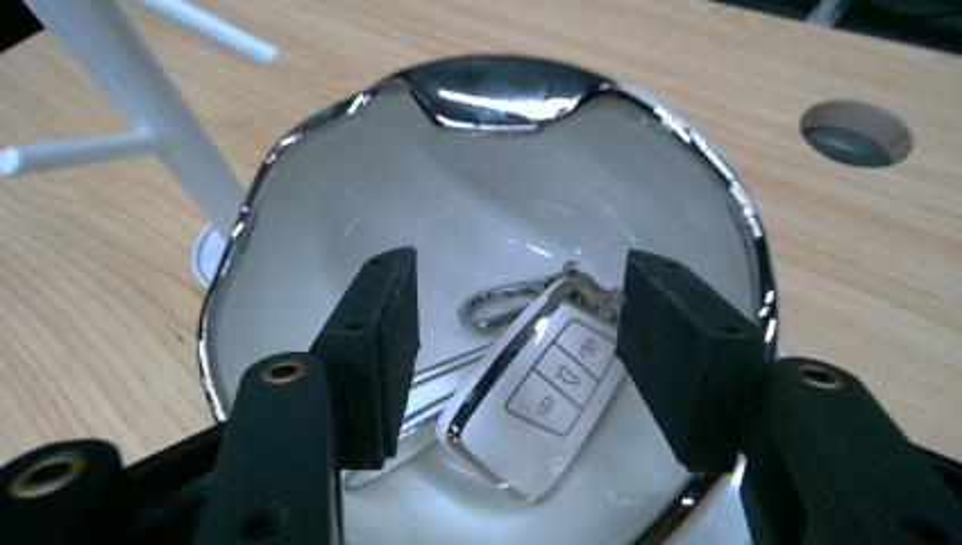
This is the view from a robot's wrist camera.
the white key fob located at column 522, row 412 span across:
1.5 inches.
length of the white key fob located at column 522, row 412:
2.5 inches.
